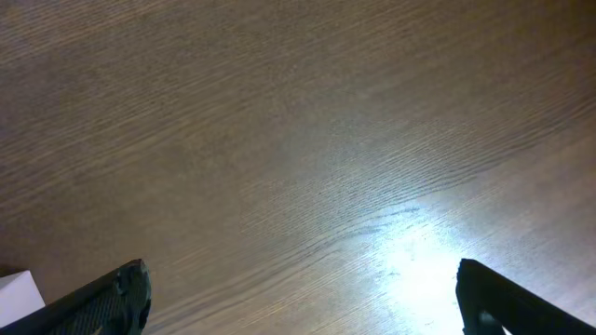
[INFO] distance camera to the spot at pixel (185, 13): 24.9 cm
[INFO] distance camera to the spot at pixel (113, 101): 24.8 cm
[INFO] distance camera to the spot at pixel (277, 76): 27.3 cm
